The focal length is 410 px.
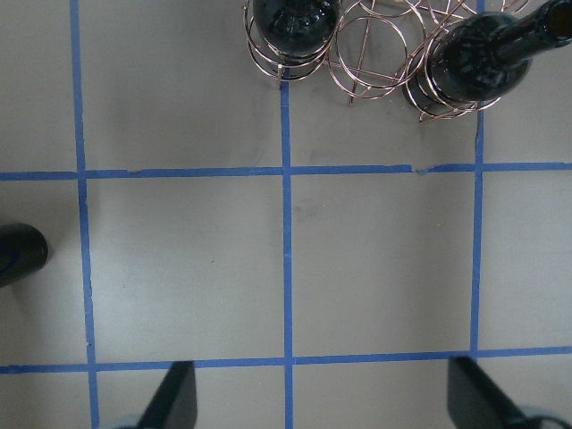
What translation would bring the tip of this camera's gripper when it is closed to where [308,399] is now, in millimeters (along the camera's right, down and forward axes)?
(12, 178, 366)

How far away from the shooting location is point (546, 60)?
1.631ft

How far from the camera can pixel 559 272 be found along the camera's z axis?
52.3cm

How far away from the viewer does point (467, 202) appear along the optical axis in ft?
1.673

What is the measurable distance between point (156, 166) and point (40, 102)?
0.152m

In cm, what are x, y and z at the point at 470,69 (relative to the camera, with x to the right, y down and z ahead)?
(14.5, -11.5, 33.3)

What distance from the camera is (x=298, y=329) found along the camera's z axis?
516 millimetres

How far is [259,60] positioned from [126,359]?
15.71 inches

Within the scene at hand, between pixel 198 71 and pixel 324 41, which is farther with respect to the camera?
pixel 198 71

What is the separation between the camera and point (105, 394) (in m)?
0.515

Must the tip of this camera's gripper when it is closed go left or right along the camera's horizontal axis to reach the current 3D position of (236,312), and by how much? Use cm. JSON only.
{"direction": "left", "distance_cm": 7.9}

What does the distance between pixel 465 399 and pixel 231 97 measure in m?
0.425

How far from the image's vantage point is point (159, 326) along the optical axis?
0.509m

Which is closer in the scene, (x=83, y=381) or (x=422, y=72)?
(x=422, y=72)

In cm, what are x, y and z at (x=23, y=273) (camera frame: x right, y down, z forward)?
(-29.4, 6.7, 45.2)

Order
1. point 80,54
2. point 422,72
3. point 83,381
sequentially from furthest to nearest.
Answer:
point 83,381, point 80,54, point 422,72

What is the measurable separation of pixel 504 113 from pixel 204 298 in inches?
16.97

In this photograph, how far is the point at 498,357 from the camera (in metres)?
0.530

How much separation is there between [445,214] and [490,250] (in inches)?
2.94

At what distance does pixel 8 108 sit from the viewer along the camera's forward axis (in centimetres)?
47.9

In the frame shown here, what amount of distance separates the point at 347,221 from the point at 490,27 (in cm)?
25.7

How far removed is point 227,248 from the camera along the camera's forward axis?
1.653 ft

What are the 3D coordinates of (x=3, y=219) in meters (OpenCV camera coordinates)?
(-0.344, 0.009, 0.491)

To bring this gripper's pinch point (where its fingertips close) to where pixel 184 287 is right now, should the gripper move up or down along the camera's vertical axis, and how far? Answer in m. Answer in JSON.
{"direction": "down", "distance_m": 0.032}

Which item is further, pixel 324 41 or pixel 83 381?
pixel 83 381

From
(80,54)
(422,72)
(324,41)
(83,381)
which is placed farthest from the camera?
(83,381)

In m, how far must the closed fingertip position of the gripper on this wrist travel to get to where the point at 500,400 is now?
0.066
